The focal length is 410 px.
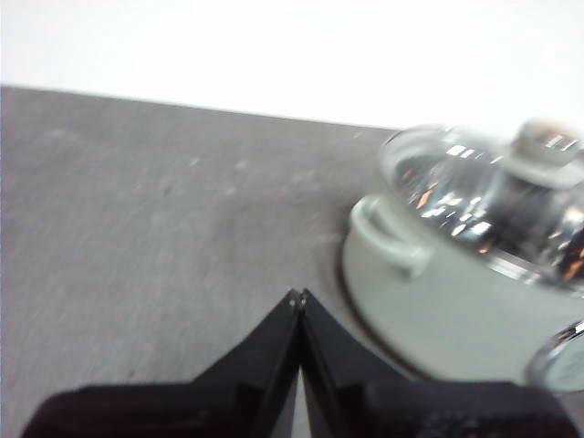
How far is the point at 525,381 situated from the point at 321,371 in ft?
0.92

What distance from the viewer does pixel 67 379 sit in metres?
0.29

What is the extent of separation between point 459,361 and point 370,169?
0.38 m

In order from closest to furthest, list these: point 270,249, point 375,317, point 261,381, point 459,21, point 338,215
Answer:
point 261,381 < point 375,317 < point 270,249 < point 338,215 < point 459,21

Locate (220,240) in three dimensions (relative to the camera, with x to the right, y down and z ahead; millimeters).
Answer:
(-85, 23, 448)

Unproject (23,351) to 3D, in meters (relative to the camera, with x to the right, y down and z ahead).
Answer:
(-0.202, 0.097, 0.305)

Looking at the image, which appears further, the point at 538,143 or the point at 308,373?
the point at 538,143

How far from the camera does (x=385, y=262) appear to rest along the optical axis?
1.059 feet

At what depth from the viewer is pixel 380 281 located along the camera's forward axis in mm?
335

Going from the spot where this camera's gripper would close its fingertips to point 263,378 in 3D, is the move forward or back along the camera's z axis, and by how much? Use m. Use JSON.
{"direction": "back", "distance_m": 0.053}

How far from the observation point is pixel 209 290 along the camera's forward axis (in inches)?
15.23

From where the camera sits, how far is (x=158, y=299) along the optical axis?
36.7cm

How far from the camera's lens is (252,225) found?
48.0cm

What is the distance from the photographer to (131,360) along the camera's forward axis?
0.32m

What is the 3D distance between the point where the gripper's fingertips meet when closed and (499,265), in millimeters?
186

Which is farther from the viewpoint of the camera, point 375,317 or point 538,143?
point 375,317

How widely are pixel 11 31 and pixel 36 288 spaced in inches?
18.85

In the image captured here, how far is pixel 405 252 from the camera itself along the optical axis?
0.29 metres

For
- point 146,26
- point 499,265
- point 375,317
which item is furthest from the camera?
point 146,26

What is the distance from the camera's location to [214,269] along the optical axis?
0.41 meters

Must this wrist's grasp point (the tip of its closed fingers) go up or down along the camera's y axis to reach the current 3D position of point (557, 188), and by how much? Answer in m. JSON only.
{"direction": "up", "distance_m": 0.050}

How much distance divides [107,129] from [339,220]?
14.38 inches

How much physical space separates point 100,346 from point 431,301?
252 millimetres

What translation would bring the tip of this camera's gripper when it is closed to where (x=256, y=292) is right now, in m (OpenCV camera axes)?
(-0.040, 0.043, 0.263)

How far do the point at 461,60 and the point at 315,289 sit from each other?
1.874ft

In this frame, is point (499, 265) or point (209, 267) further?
point (209, 267)

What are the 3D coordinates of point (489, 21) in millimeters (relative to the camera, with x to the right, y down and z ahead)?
(330, -343, 719)
